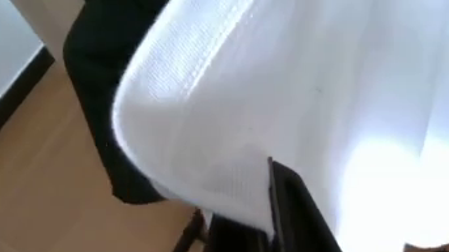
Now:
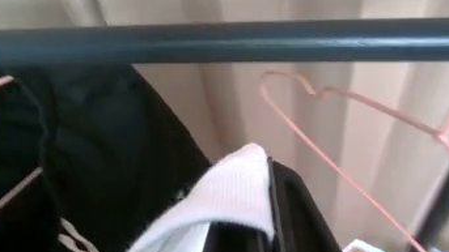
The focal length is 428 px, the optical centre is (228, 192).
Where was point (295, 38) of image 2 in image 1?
out of view
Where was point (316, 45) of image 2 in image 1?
out of view
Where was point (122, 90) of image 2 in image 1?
out of view
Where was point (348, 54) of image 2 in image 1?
out of view
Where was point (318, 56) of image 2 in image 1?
out of view
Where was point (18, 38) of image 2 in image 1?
out of view
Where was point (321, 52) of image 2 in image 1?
out of view
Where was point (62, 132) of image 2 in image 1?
out of view
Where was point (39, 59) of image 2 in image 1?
out of view
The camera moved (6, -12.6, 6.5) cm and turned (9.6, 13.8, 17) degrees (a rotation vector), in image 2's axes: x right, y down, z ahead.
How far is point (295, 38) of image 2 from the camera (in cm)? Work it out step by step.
Match in image 1: out of view, so can't triangulate
Depth by eye ~ 24.3 cm
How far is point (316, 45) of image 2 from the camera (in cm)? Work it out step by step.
Match in image 1: out of view, so can't triangulate
Depth by eye ~ 24.1 cm
